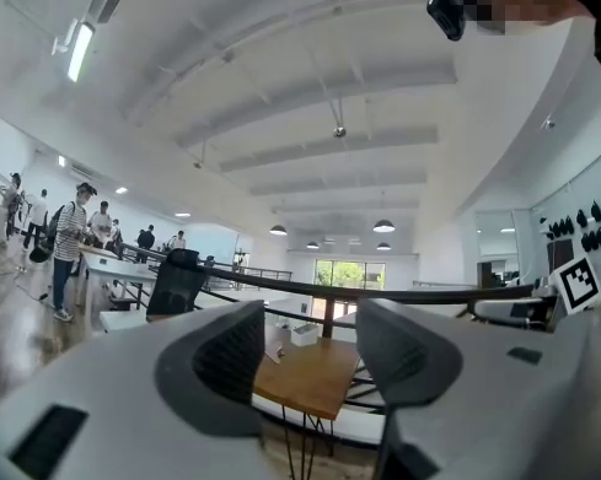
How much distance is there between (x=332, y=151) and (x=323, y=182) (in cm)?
139.4

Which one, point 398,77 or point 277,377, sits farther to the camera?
point 398,77

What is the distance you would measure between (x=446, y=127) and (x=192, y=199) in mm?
5730

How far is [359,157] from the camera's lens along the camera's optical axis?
12.130 feet

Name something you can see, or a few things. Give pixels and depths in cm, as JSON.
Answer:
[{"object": "bench", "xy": [306, 381], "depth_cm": 55.8}]

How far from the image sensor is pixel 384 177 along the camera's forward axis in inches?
168.73

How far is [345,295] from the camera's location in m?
1.138

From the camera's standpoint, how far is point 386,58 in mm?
1505

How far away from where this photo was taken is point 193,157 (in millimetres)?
3996

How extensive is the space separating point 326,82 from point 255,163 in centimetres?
269.2

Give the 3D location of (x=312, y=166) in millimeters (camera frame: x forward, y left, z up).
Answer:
(4240, -295, 1796)

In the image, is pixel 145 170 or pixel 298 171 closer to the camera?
pixel 145 170

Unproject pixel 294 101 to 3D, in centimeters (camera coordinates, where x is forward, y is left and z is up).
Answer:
(236.7, 11.5, 214.3)

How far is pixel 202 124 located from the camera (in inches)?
118.42

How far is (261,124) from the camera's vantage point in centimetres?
304.4

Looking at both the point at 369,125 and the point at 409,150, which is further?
the point at 409,150

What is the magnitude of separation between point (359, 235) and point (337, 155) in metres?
2.830

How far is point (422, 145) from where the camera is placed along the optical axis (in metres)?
2.935
